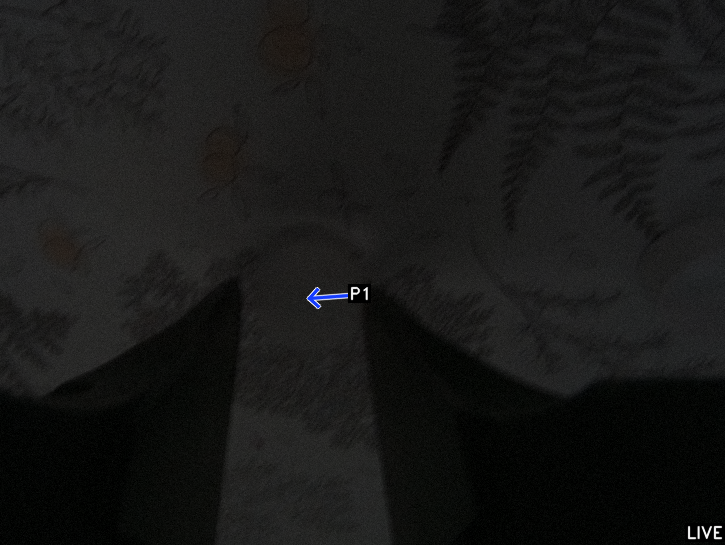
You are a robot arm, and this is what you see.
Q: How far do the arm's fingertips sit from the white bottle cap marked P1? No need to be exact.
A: approx. 7 mm
